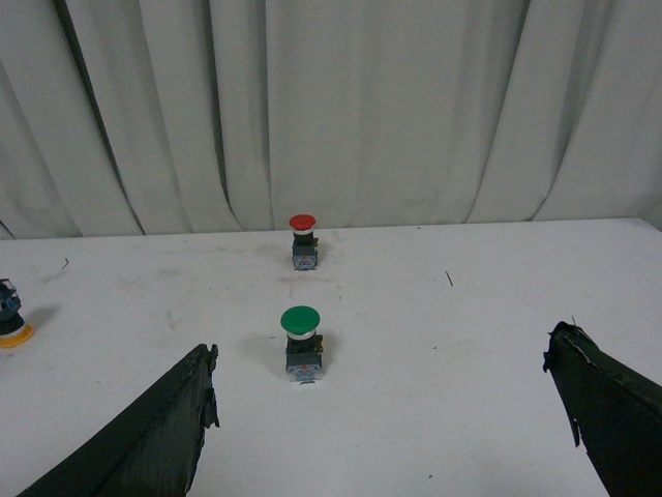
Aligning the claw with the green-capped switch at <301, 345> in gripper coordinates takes 3.8 cm to the left and 20.6 cm down.
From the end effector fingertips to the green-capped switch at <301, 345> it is 30.7 cm.
